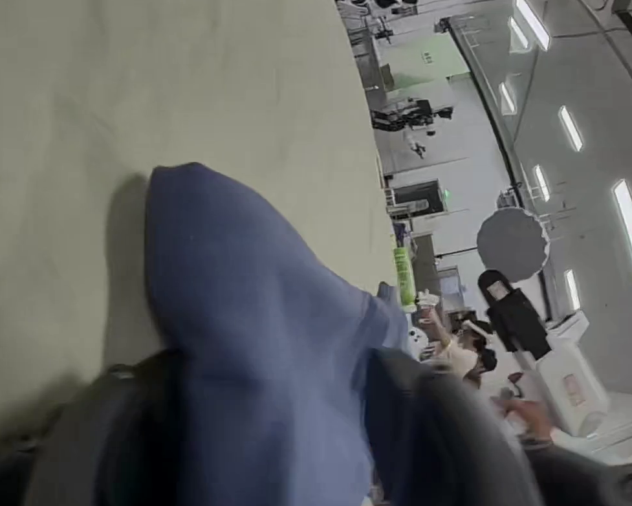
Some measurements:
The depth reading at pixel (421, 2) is 20.0 ft.
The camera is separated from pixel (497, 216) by 12.5 ft.
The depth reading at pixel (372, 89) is 17.5 ft.
